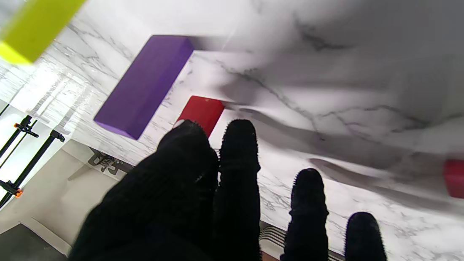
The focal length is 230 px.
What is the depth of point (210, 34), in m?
0.08
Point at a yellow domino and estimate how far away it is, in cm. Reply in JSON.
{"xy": [30, 32], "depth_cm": 5.2}
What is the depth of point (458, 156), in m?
0.08
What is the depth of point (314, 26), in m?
0.06
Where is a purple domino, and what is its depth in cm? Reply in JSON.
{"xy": [130, 106], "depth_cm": 7.9}
